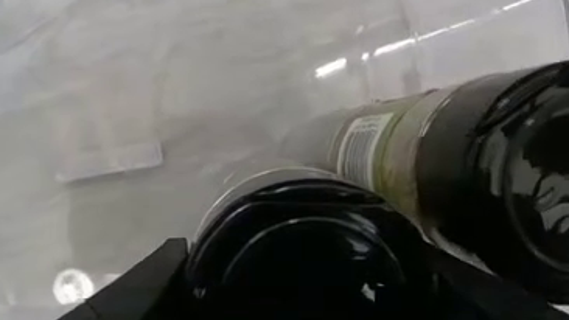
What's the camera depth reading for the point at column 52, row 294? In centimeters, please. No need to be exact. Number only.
18
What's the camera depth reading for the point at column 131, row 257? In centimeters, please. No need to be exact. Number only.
18
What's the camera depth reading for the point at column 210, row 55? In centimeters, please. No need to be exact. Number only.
19
